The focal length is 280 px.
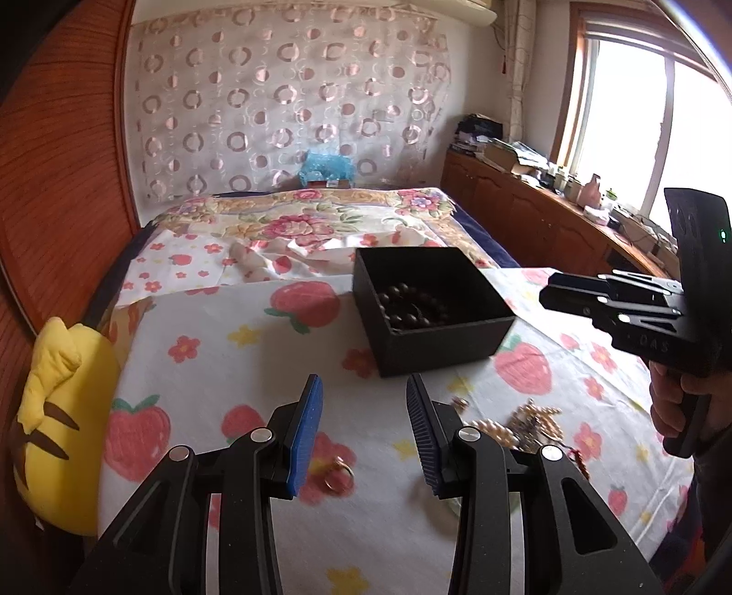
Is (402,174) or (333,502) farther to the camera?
(402,174)

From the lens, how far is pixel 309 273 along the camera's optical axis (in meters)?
0.786

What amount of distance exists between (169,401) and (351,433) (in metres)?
0.159

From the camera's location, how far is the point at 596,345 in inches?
11.91

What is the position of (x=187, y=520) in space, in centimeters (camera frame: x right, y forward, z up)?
(-4.4, 4.4, -5.1)

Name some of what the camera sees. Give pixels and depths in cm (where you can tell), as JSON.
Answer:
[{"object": "black box", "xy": [476, 340], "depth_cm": 23.6}, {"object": "strawberry-print sheet", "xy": [228, 366], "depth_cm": 22.9}, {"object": "yellow plush toy", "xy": [59, 425]}, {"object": "gold ring", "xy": [340, 476]}]

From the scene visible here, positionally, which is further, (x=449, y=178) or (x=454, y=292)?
(x=449, y=178)

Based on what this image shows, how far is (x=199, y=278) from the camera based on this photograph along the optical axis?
70.2 centimetres

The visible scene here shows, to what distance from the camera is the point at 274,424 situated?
86 millimetres

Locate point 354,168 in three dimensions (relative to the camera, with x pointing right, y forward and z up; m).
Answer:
(-0.080, 1.906, 1.067)

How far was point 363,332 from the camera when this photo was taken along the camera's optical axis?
28.0 centimetres

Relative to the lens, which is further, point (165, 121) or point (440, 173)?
point (440, 173)

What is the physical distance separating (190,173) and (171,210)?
830 millimetres

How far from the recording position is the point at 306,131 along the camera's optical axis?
1637mm

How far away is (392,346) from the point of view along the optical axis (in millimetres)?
211

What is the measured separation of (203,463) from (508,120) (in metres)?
2.385

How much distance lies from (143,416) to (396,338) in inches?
8.90

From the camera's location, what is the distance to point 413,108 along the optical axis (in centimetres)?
164.9
